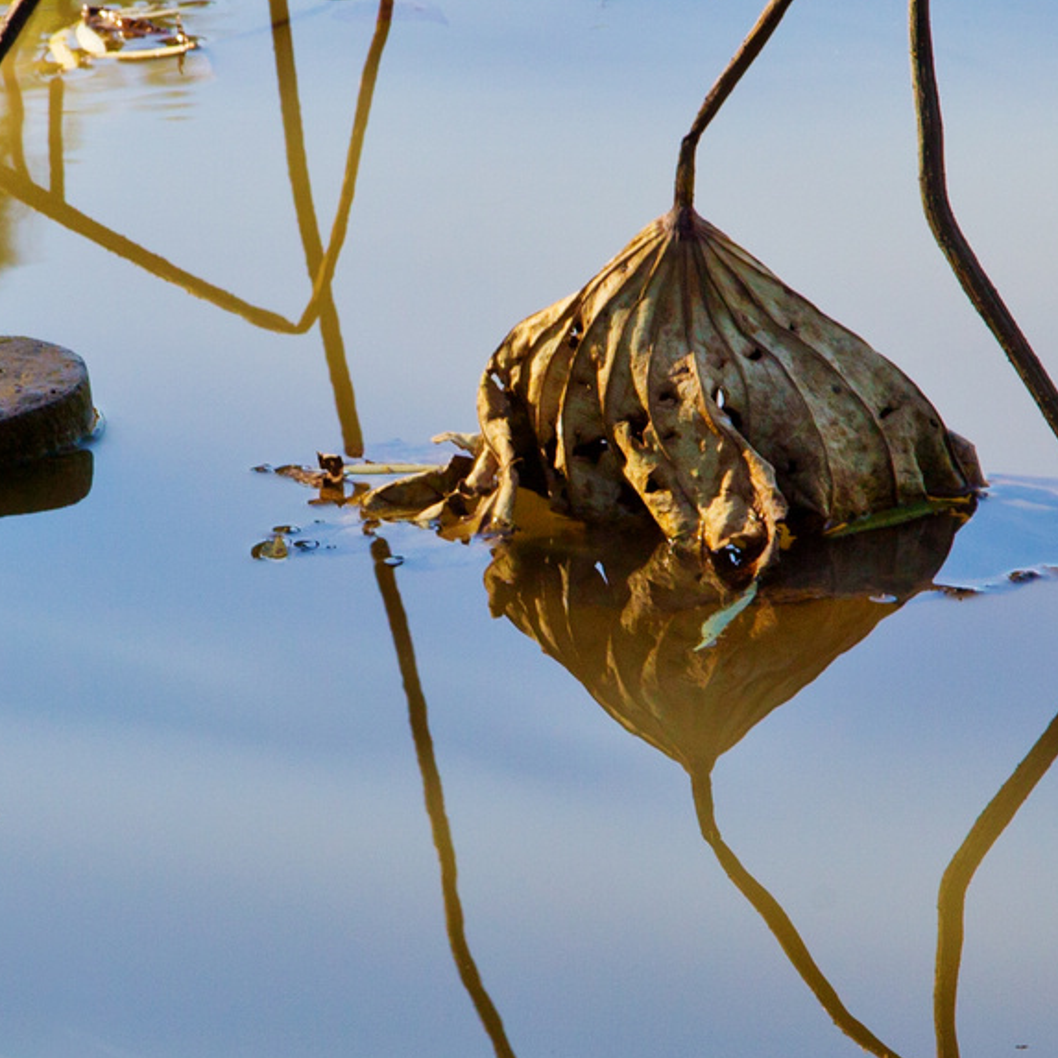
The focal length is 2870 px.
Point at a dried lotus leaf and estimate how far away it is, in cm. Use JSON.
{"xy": [748, 375], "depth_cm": 124.3}
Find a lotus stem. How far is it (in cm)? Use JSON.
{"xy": [940, 222], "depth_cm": 113.7}
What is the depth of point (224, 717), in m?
1.134
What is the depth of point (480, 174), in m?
1.656
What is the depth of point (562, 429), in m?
1.264
